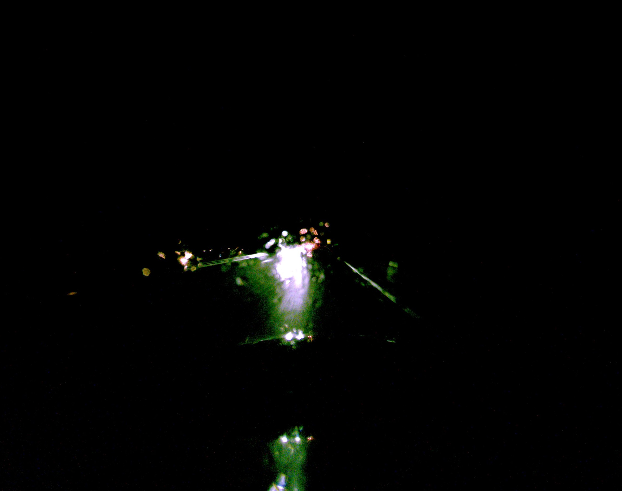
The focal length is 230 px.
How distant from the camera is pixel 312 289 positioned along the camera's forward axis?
7.83 m

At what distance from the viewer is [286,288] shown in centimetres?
839

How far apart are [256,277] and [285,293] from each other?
4069 millimetres

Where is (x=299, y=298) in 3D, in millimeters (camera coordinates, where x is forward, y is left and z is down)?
(6678, 465, 1533)

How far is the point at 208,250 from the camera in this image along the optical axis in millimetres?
12059

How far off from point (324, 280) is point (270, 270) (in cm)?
578

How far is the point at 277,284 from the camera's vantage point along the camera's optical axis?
9208 mm

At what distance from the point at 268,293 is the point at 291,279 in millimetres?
2978

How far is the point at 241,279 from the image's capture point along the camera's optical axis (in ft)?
35.1

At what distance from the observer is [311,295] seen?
6910 mm

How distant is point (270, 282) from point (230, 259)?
765 cm

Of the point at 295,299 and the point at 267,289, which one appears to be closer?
the point at 295,299

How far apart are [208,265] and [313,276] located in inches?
221

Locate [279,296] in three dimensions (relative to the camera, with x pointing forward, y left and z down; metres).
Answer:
(6.97, 1.07, 1.55)

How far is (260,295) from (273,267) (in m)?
9.11

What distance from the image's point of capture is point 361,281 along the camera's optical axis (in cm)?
943

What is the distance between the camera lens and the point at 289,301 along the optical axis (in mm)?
6545

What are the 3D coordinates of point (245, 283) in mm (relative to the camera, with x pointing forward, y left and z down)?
(9229, 2766, 1565)

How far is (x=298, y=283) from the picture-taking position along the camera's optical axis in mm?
9254
